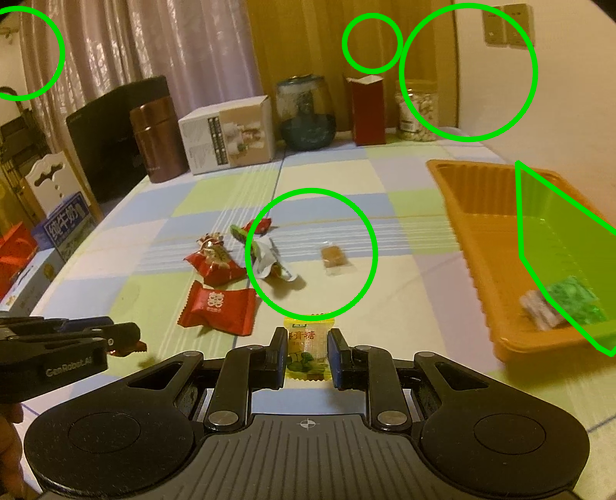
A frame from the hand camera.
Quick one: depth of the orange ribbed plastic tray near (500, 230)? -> 29.3 centimeters
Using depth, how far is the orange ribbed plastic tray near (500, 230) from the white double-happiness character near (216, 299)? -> 32.8 centimeters
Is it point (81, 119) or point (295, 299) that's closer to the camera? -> point (295, 299)
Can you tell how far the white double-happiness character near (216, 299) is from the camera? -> 24.5 centimeters
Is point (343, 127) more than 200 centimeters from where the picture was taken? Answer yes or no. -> no
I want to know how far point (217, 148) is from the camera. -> 54.4 centimeters
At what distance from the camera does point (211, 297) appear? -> 24.5 centimeters
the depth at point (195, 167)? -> 57.0 centimeters
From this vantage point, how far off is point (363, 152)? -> 53.4 centimeters
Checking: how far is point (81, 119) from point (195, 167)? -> 59.0 centimeters
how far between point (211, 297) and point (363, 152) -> 43.2 centimeters
